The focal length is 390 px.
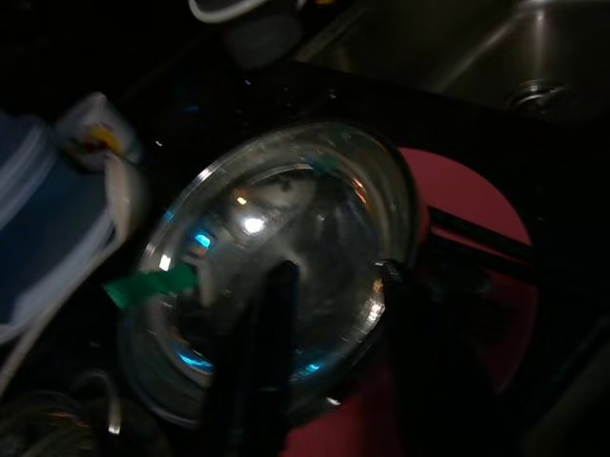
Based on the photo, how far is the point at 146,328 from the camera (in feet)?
0.695

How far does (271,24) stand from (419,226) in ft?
1.430

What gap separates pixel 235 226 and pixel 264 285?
12.0 centimetres

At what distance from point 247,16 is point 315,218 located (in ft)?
1.250

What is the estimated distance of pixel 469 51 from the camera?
0.604m

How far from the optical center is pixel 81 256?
403mm

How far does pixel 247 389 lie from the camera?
7.0cm

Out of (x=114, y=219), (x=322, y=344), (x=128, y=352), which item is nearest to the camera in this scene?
(x=322, y=344)

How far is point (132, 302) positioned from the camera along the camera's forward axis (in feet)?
0.731

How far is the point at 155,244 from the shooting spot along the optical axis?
24.9 cm

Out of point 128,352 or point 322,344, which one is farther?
point 128,352

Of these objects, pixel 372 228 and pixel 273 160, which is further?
pixel 273 160

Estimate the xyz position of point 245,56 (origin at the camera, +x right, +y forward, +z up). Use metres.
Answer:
(-0.084, 0.513, 0.225)

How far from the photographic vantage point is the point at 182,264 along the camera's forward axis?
23.9 cm

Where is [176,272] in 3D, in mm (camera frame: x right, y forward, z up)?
(-80, 236, -29)

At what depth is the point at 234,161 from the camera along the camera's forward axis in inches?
9.18

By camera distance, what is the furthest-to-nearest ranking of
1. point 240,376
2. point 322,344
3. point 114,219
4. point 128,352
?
point 114,219, point 128,352, point 322,344, point 240,376

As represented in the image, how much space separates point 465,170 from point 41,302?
0.405 meters

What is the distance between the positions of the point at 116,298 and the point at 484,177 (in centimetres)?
24.2

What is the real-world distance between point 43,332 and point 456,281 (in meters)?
0.377

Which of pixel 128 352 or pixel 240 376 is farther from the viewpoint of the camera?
pixel 128 352

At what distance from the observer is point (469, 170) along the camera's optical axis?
0.245m

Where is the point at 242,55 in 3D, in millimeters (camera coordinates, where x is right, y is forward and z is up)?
(-87, 512, 226)
